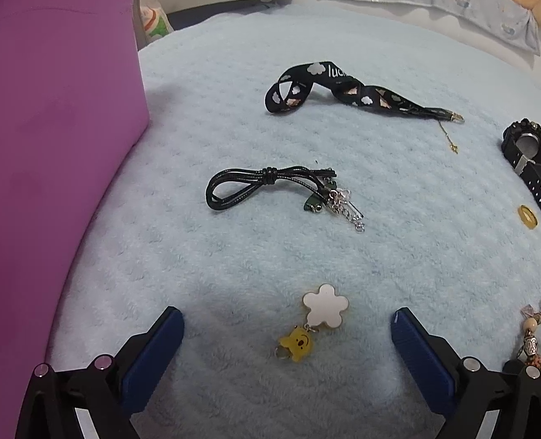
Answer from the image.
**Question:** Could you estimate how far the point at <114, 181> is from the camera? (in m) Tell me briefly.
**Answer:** The point at <114, 181> sits about 0.164 meters away.

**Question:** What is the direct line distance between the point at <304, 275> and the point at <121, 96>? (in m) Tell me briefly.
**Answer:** That's roughly 0.180 meters.

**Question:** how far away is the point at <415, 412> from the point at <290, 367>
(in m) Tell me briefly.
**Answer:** About 0.058 meters apart.

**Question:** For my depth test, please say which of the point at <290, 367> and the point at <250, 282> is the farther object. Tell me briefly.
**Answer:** The point at <250, 282>, by depth.

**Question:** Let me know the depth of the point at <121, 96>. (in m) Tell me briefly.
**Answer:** It's 0.152 meters away.

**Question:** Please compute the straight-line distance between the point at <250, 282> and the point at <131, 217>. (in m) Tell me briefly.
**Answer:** Somewhere around 0.088 meters.

